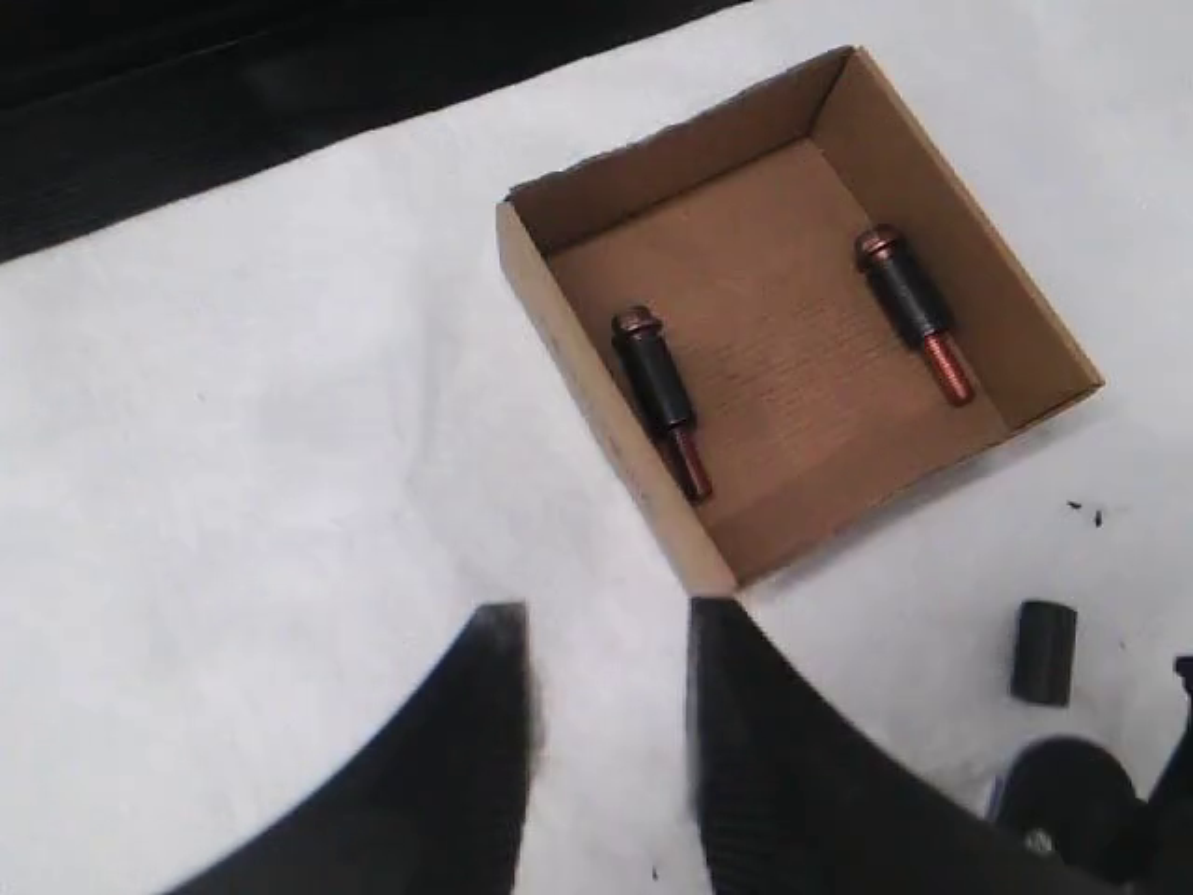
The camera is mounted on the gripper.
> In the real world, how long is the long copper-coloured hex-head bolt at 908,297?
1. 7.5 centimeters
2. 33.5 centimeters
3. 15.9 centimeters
1
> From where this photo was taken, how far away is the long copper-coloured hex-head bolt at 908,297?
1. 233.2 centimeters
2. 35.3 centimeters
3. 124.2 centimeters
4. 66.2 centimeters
2
